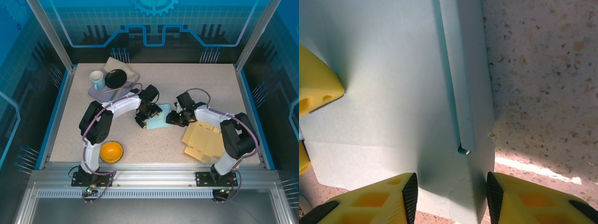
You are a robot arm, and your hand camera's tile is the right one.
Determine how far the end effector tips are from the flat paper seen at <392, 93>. Around 2.1 inches, I'd say.
